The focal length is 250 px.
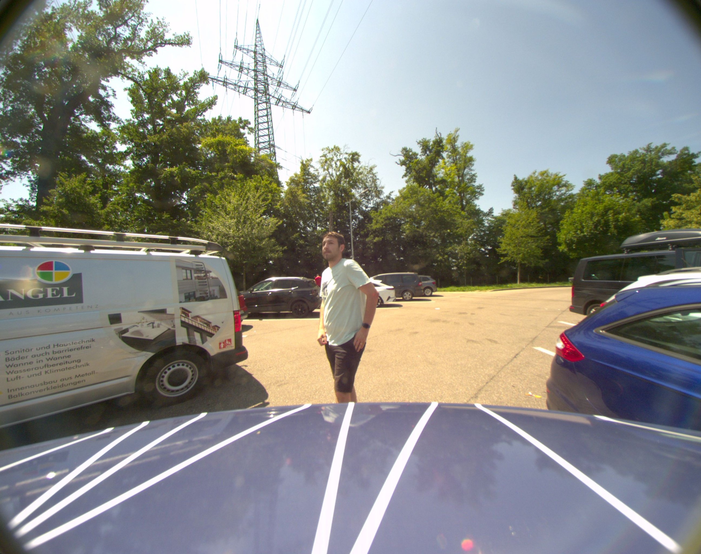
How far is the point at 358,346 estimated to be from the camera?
199 centimetres

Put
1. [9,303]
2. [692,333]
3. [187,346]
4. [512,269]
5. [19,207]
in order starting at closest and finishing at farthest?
[692,333] → [9,303] → [187,346] → [19,207] → [512,269]

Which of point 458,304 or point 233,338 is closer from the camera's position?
point 233,338

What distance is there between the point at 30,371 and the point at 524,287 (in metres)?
27.6

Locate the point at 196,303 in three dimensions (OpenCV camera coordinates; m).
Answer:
(-2.04, 0.31, 3.23)

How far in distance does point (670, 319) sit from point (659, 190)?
232ft

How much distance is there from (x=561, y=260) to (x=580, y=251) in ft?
39.2

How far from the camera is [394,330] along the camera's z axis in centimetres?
746

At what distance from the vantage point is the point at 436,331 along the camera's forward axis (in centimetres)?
722

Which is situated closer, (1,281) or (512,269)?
(1,281)

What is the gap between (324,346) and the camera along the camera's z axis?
6.72ft

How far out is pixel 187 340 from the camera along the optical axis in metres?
3.13

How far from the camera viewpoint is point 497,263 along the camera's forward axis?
112 ft

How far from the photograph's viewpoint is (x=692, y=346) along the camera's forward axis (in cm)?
121

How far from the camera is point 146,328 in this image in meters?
2.84

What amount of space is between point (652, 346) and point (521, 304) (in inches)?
523

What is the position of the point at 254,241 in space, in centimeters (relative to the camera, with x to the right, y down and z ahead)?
(-646, -251, 1634)

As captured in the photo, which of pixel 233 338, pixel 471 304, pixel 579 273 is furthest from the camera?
pixel 471 304

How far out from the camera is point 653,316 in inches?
59.9

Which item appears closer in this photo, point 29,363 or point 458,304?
point 29,363

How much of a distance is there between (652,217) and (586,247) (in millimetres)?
37948

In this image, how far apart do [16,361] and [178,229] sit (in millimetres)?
23243

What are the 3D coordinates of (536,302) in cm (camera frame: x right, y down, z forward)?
(997, 121, 1331)
